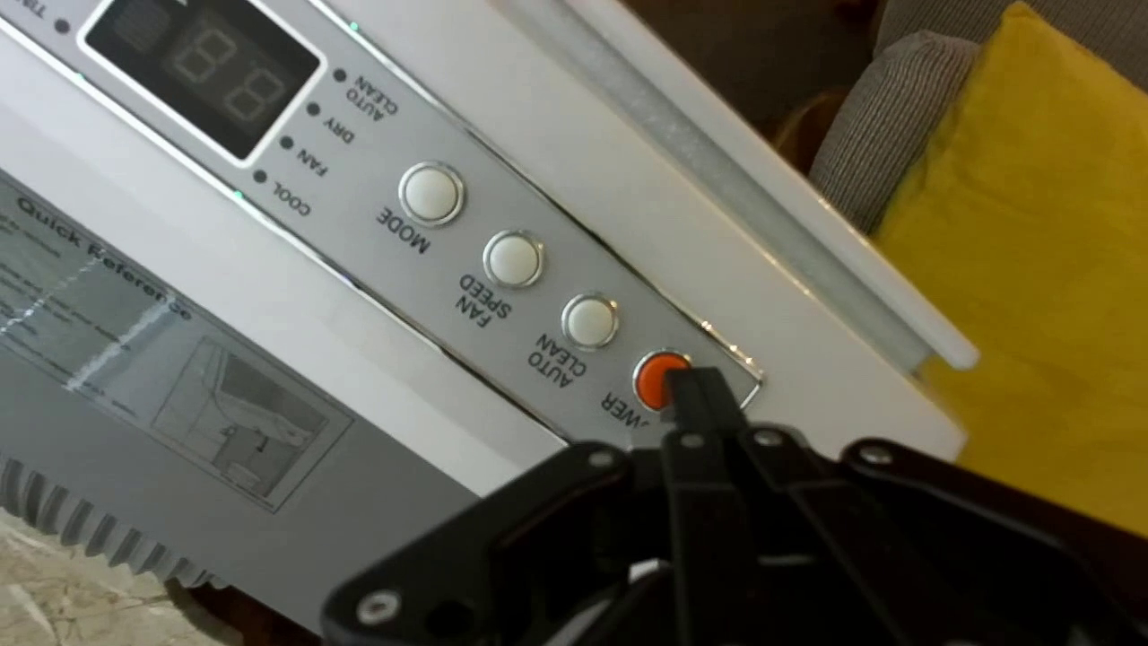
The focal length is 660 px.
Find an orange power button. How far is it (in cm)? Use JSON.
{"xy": [654, 381], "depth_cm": 17.7}
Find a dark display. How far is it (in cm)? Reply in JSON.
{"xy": [206, 71], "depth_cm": 14.8}
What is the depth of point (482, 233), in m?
0.164
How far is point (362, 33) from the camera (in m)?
0.152
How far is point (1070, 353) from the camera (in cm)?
45.0
